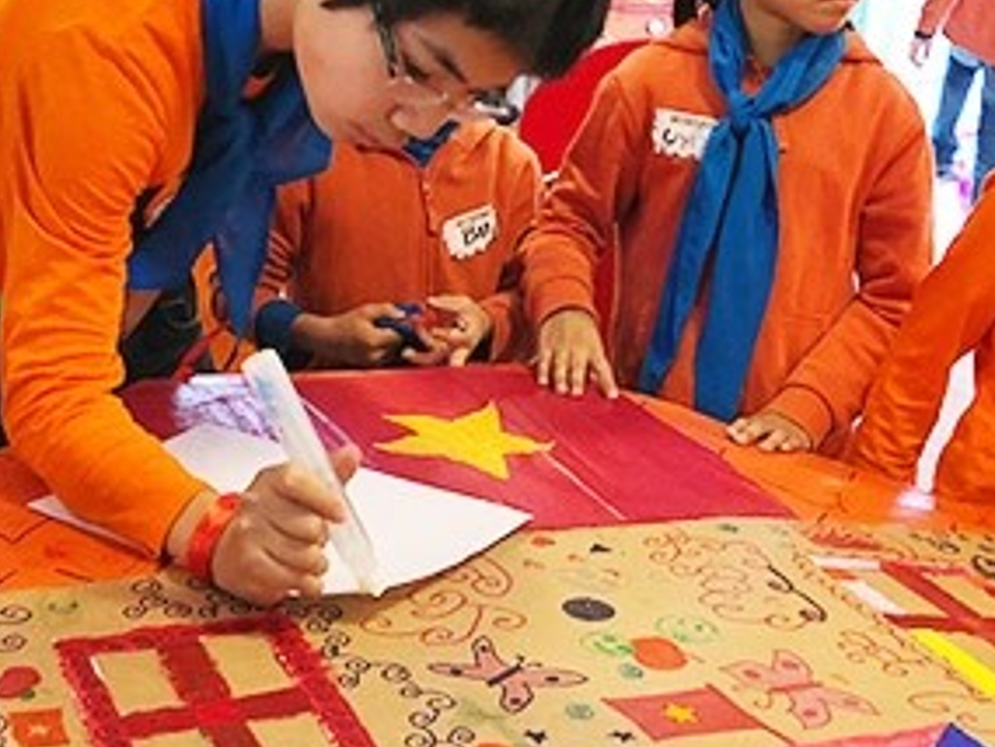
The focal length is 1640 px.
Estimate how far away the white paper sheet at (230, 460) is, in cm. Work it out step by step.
Edges: (32, 504), (528, 522)
Physical span ≈ 35.0 cm
Span in pixels = √((528 - 32)² + (522 - 504)²) = 496 px
Distance from the camera = focal length · physical span / span in pixels = 1640 · 35.0 / 496 = 115.7 cm
